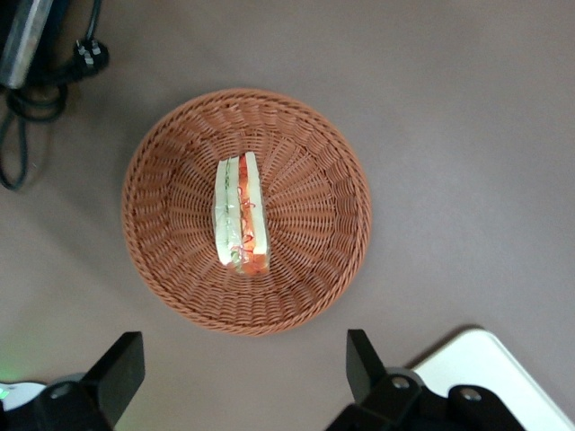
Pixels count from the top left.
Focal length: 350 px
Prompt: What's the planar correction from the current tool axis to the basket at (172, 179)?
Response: left 134 mm and up 57 mm

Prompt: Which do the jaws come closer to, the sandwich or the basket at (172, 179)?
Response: sandwich

